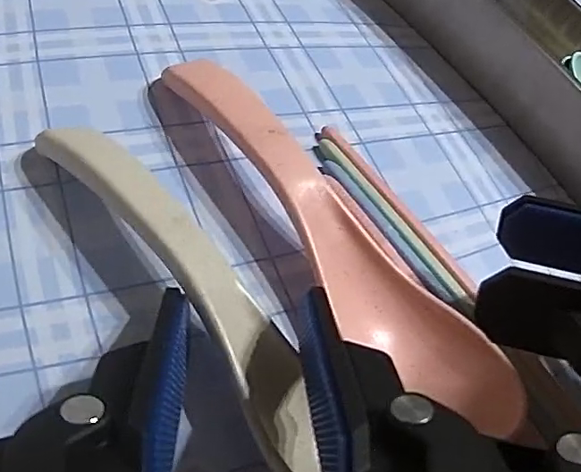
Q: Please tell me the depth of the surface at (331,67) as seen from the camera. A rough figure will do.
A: 8 in
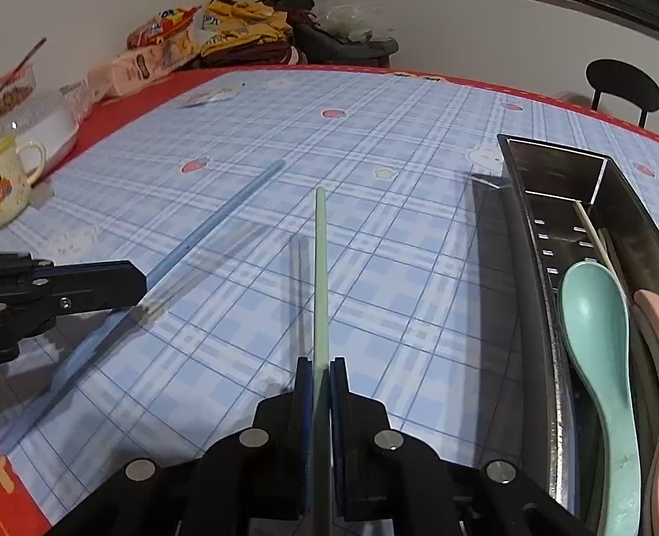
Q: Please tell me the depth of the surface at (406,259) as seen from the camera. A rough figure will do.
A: 8 in
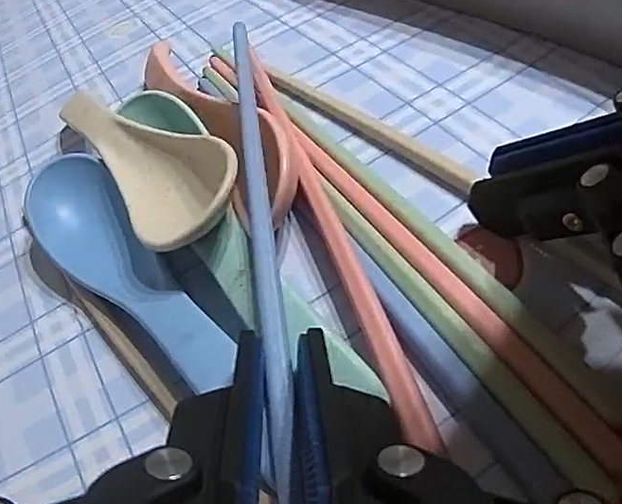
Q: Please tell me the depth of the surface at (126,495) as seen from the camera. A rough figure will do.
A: 3 in
